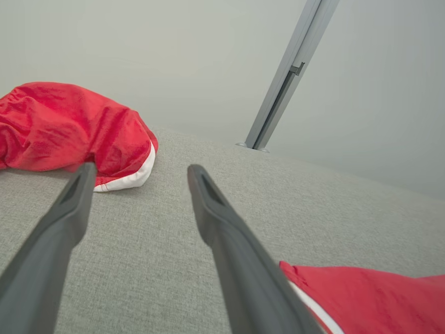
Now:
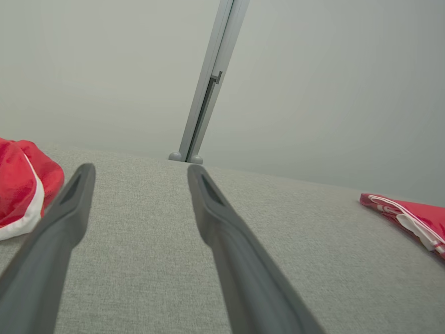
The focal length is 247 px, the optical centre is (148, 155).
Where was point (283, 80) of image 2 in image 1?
[371, 76]
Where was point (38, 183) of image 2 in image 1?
[151, 144]
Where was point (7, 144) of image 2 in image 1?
[126, 110]
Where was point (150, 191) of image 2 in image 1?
[233, 170]
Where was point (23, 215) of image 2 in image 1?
[137, 170]
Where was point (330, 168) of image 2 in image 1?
[412, 177]
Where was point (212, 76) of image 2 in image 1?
[292, 67]
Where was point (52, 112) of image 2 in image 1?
[127, 94]
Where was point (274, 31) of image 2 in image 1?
[368, 23]
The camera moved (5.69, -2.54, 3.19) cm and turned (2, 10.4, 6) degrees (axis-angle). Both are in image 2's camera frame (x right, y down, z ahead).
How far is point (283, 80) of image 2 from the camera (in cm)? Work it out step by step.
In image 1: (371, 76)
Lens distortion: too large to triangulate
Estimated depth ≈ 68.2 cm
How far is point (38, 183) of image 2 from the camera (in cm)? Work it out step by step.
In image 1: (151, 144)
Lens distortion: small
Without the rotation = (151, 144) rotated by (-2, -10.4, -6) degrees = (105, 155)
Shift in x = 105 - 38 = 67 px
Pixels from centre = 105 - 148 = -43 px
Depth = (focal length · move right - pixels from centre · move ahead) / shift = (247 · 5.69 - (-43) · 3.19) / 67 = (1405.43 - (-137.17)) / 67 = 1542.6 / 67 = 23.0 cm
